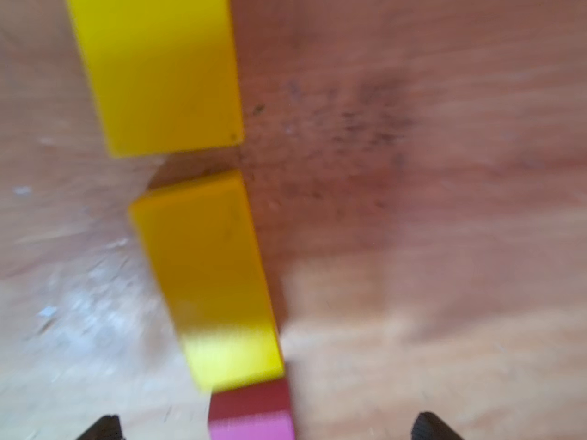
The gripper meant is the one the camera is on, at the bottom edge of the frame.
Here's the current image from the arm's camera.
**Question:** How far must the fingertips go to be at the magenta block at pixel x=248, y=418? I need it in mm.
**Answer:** About 9 millimetres.

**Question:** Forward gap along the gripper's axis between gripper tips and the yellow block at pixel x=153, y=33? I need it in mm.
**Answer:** It's 14 millimetres.

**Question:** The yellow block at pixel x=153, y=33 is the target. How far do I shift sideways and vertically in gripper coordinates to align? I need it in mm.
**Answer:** Go 25 millimetres to the left and 98 millimetres up.

